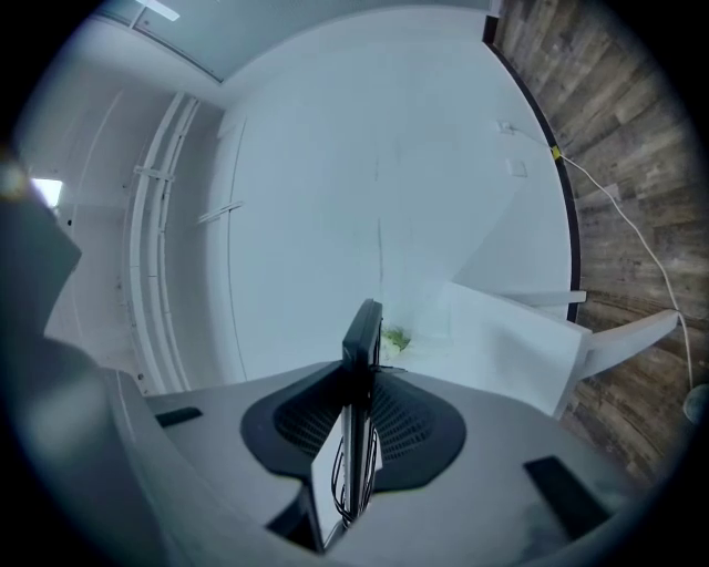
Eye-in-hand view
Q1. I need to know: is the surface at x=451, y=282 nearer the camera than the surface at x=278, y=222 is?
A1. Yep

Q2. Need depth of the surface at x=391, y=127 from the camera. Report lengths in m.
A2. 0.692 m

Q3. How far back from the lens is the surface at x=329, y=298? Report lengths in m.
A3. 0.865 m

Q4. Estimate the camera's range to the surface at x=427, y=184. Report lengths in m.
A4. 0.680 m

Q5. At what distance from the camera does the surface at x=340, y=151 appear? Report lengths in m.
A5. 0.783 m

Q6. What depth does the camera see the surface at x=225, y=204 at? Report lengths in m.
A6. 1.082 m

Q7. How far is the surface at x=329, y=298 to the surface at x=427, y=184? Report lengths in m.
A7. 0.740 m

